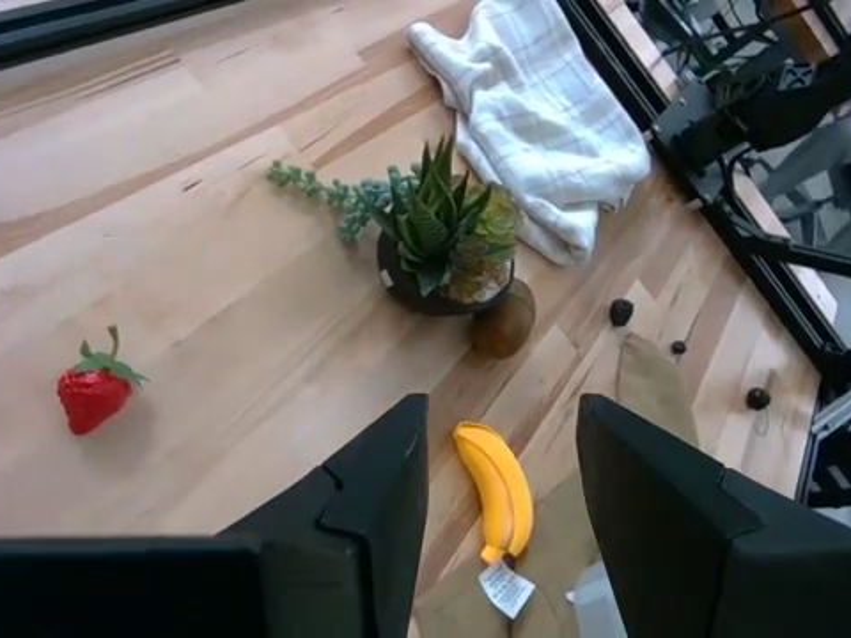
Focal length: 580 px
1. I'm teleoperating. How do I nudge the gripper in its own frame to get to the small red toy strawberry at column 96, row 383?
19.3 centimeters left / 7.0 centimeters down / 16.1 centimeters forward.
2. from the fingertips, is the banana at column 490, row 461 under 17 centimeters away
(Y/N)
N.
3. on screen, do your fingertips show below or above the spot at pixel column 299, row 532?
Above.
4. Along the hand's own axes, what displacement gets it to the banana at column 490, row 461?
0.9 centimeters right / 17.3 centimeters down / 25.0 centimeters forward.
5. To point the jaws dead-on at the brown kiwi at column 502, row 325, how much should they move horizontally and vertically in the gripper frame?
2.0 centimeters right / 9.3 centimeters down.
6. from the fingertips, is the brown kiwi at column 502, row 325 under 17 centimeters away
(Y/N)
N.
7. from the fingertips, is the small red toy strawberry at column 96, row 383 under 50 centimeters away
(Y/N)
Y.
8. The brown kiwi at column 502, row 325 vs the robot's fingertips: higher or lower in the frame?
Higher.
